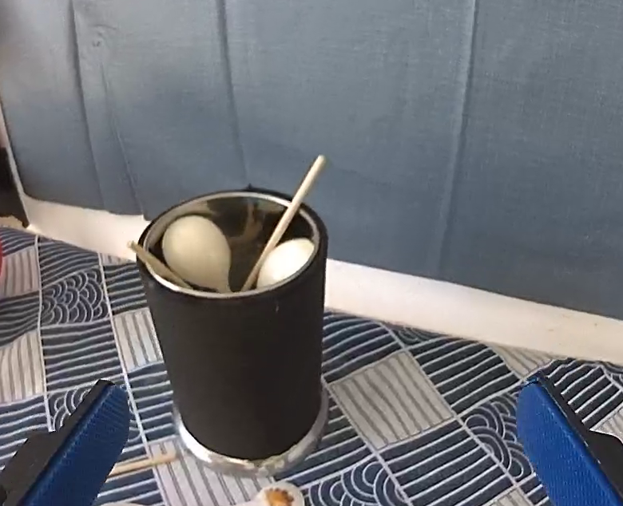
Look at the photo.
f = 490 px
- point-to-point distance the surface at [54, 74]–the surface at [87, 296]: 26.0 centimeters.
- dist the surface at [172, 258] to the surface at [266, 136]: 19.5 centimeters.
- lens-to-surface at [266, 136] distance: 43.7 centimeters.
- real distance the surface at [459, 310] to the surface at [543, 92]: 22.2 centimeters.
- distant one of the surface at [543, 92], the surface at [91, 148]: The surface at [91, 148].
